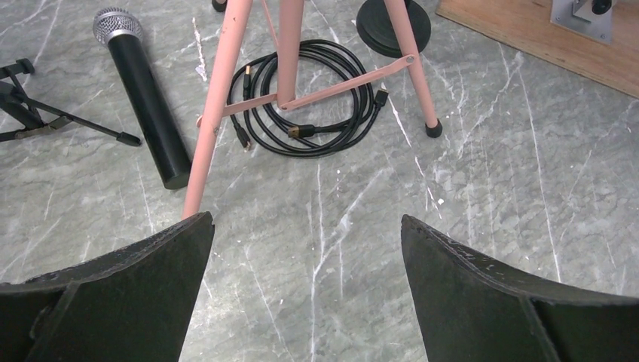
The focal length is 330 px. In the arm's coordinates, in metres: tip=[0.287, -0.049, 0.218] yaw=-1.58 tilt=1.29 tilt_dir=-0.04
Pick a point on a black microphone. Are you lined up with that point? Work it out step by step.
Black microphone: pixel (116, 24)
Where the gripper would land if lowered straight down: (288, 276)
Error right in the image ~ -0.209 m
Error up in the image ~ 0.261 m
Image right, in the arm's axes = (cos(yaw), sin(yaw)) = (cos(-1.58), sin(-1.58)) = (-0.009, -1.000)
Image up, in the arm's axes = (-sin(yaw), cos(yaw)) = (1.000, -0.009)
Move = error right * image right + error up * image up = -0.209 * (-0.009, -1.000) + 0.261 * (1.000, -0.009) = (0.263, 0.207) m
Target = tip + move = (0.287, -0.049) + (0.263, 0.207) = (0.550, 0.158) m
Length of the move = sqrt(0.263**2 + 0.207**2) = 0.335 m
Lined up (within 0.02 m)? 0.335 >= 0.02, so no
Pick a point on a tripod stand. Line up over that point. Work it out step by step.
Tripod stand: pixel (198, 181)
Where the gripper would land if lowered straight down: (288, 276)
Error right in the image ~ -0.080 m
Error up in the image ~ 0.060 m
Image right, in the arm's axes = (cos(yaw), sin(yaw)) = (cos(-1.58), sin(-1.58)) = (-0.009, -1.000)
Image up, in the arm's axes = (-sin(yaw), cos(yaw)) = (1.000, -0.009)
Move = error right * image right + error up * image up = -0.080 * (-0.009, -1.000) + 0.060 * (1.000, -0.009) = (0.061, 0.079) m
Target = tip + move = (0.287, -0.049) + (0.061, 0.079) = (0.348, 0.030) m
Length of the move = sqrt(0.061**2 + 0.079**2) = 0.100 m
Lined up already (within 0.02 m)? 0.100 >= 0.02, so no
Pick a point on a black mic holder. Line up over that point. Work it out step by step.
Black mic holder: pixel (22, 67)
Where the gripper would land if lowered straight down: (288, 276)
Error right in the image ~ -0.308 m
Error up in the image ~ 0.212 m
Image right, in the arm's axes = (cos(yaw), sin(yaw)) = (cos(-1.58), sin(-1.58)) = (-0.009, -1.000)
Image up, in the arm's axes = (-sin(yaw), cos(yaw)) = (1.000, -0.009)
Move = error right * image right + error up * image up = -0.308 * (-0.009, -1.000) + 0.212 * (1.000, -0.009) = (0.215, 0.306) m
Target = tip + move = (0.287, -0.049) + (0.215, 0.306) = (0.502, 0.257) m
Length of the move = sqrt(0.215**2 + 0.306**2) = 0.374 m
Lined up already (within 0.02 m)? 0.374 >= 0.02, so no
